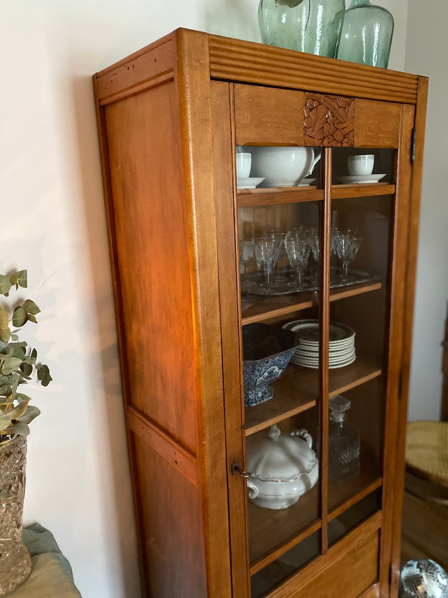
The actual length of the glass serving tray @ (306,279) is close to 0.37 metres.
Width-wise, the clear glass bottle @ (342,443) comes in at 0.10 metres.
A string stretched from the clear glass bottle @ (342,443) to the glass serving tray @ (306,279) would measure 0.55 metres.
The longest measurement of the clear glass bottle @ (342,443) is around 0.26 metres.
